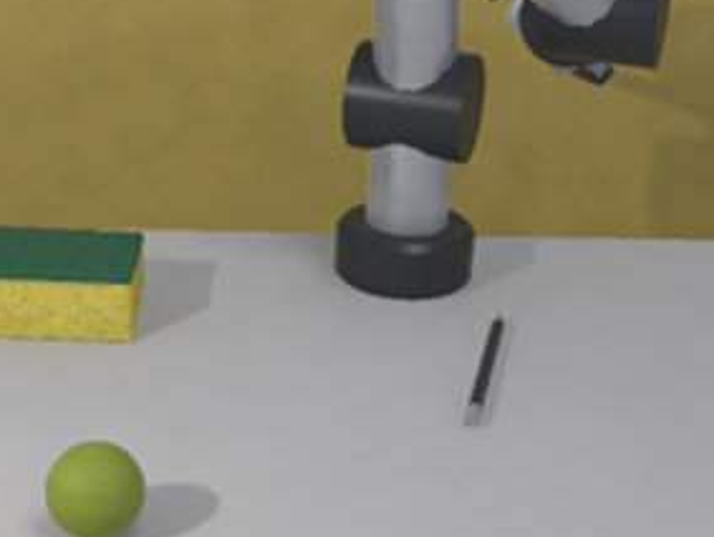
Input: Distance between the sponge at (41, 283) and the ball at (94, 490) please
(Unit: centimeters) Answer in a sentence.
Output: From the sponge at (41, 283) to the ball at (94, 490) it is 21.4 cm.
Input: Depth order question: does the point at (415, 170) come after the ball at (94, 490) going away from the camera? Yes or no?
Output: yes
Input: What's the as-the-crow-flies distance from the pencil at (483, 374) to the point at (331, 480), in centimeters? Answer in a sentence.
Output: The pencil at (483, 374) and the point at (331, 480) sit about 12.9 cm from each other.
